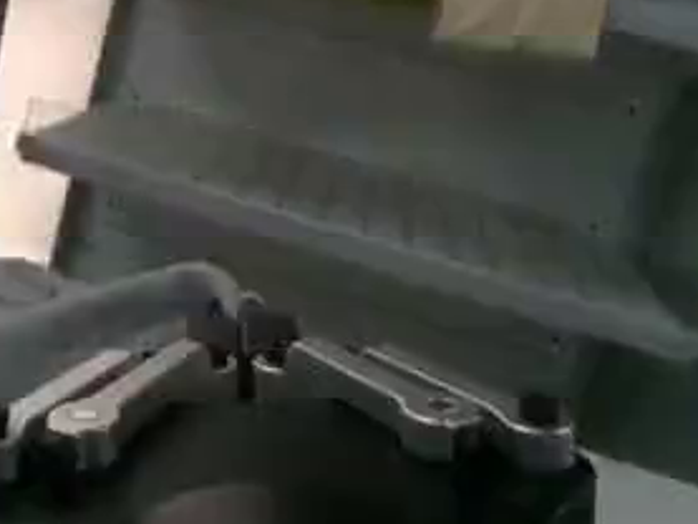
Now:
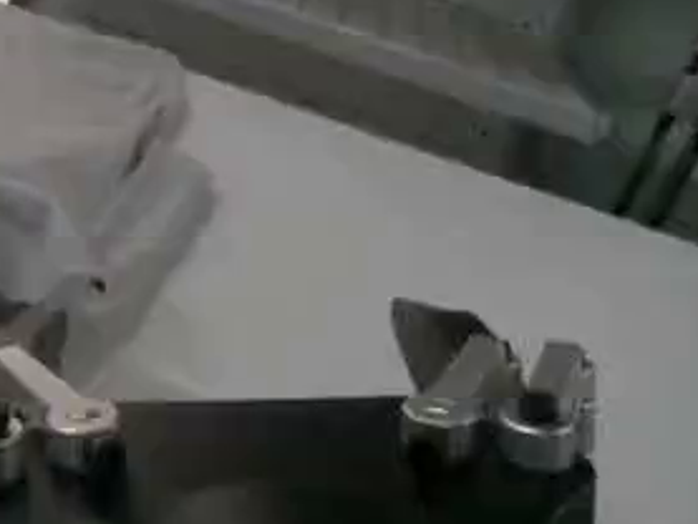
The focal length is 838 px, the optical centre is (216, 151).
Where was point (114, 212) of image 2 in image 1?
out of view
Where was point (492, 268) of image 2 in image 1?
out of view
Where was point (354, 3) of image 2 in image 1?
[418, 219]
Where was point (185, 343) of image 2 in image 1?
out of view
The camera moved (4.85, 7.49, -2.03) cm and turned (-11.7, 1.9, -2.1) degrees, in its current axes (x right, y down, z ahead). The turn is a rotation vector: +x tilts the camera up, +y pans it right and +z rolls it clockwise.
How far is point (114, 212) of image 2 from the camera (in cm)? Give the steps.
Match in image 1: out of view, so can't triangulate
Estimated depth ≈ 36.7 cm
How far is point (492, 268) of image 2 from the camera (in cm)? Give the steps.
Match in image 1: out of view, so can't triangulate
Estimated depth ≈ 43.0 cm
